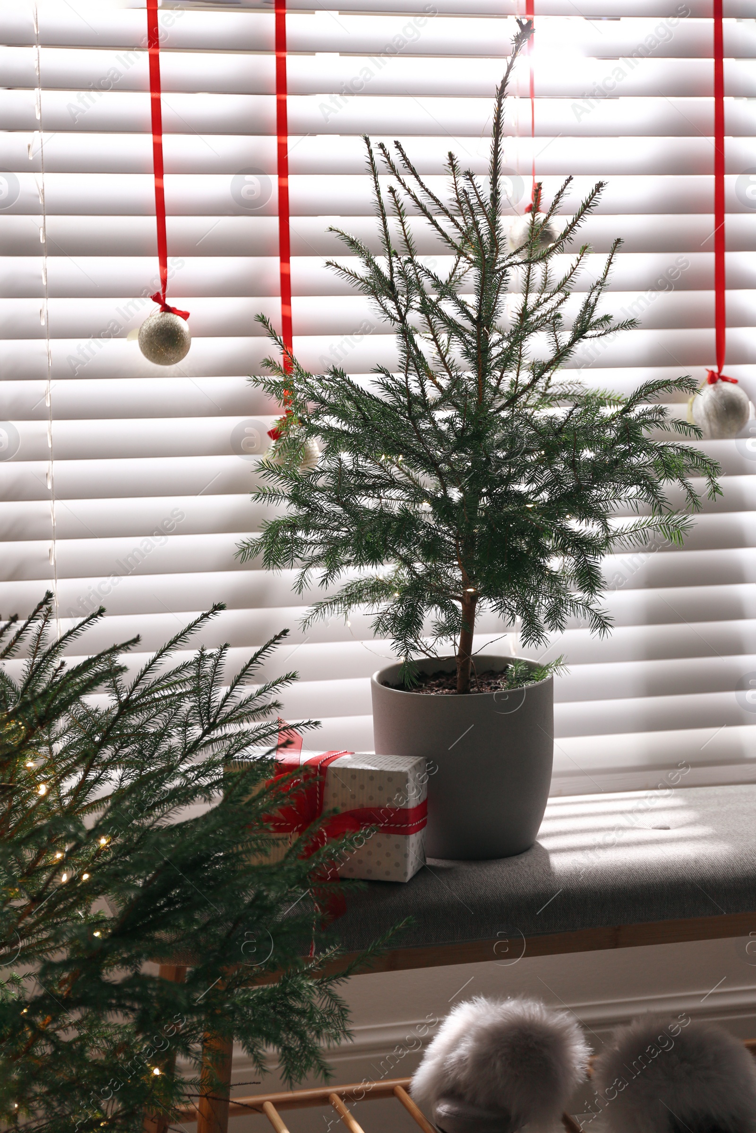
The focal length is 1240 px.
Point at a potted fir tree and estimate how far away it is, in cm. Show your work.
Location: (473, 482)
Edge pixels: (467, 856), (524, 23)
Apparent size = sqrt((524 - 467)^2 + (856 - 23)^2) = 835 px
Actual size ≈ 86.4 cm
Depth = focal length * actual size / apparent size = 1240 * 86.4 / 835 = 128.3 cm
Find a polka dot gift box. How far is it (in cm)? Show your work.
Location: (361, 807)
Edge pixels: (278, 752), (424, 849)
Apparent size = sqrt((424 - 278)^2 + (849 - 752)^2) = 175 px
Actual size ≈ 17.4 cm
Depth = focal length * actual size / apparent size = 1240 * 17.4 / 175 = 123.3 cm
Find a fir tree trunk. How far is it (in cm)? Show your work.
Location: (466, 643)
Edge pixels: (461, 691), (469, 594)
Apparent size = sqrt((469 - 461)^2 + (691 - 594)^2) = 97 px
Actual size ≈ 10.4 cm
Depth = focal length * actual size / apparent size = 1240 * 10.4 / 97 = 132.9 cm
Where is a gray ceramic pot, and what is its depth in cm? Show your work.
Location: (473, 758)
Edge pixels: (398, 665), (532, 844)
Apparent size = sqrt((532 - 398)^2 + (844 - 665)^2) = 224 px
Actual size ≈ 23.1 cm
Depth = focal length * actual size / apparent size = 1240 * 23.1 / 224 = 127.9 cm
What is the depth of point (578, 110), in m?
1.606
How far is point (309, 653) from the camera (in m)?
1.574
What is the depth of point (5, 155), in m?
1.489
